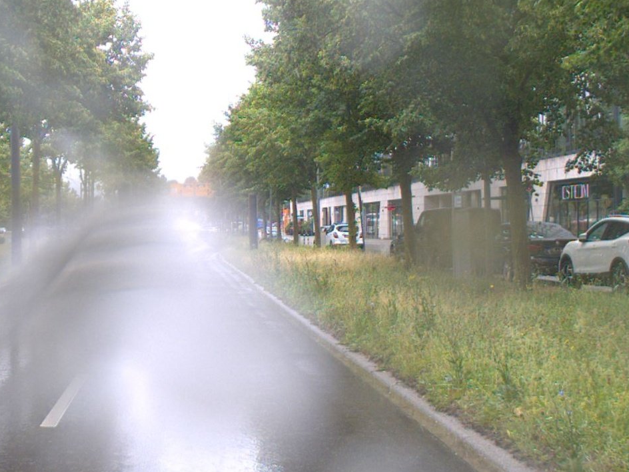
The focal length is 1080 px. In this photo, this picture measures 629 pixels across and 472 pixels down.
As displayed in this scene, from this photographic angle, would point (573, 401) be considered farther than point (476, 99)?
No

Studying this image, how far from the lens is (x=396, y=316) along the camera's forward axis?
13295 millimetres

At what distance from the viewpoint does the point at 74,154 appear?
5658 cm

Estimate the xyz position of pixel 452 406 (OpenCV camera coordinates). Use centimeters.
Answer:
(110, 131, 890)

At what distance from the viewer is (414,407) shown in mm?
10550

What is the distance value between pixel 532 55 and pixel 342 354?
5.49 m

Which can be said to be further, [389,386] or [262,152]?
[262,152]

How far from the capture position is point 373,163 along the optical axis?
111ft

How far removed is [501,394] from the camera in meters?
8.15

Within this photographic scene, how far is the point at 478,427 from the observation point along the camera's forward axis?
8.13 meters

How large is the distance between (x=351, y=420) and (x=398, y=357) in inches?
109

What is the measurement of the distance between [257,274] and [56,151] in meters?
19.1

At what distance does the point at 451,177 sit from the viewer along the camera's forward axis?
2364cm

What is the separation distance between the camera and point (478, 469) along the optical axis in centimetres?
796

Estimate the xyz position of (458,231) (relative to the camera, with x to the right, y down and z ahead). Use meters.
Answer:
(3.51, -0.10, 27.12)

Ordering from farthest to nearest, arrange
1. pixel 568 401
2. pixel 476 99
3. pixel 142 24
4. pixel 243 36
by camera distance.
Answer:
1. pixel 142 24
2. pixel 243 36
3. pixel 476 99
4. pixel 568 401

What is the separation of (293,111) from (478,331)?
1802 cm

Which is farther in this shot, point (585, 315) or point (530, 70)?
point (530, 70)

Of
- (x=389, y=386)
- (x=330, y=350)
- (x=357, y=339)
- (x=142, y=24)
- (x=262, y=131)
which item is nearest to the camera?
(x=389, y=386)

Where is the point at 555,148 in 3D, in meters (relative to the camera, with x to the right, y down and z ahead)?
(4.50, -1.57, 20.88)

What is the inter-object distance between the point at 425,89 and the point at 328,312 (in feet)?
13.2

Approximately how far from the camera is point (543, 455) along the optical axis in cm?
687

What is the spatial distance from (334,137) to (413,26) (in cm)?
1423
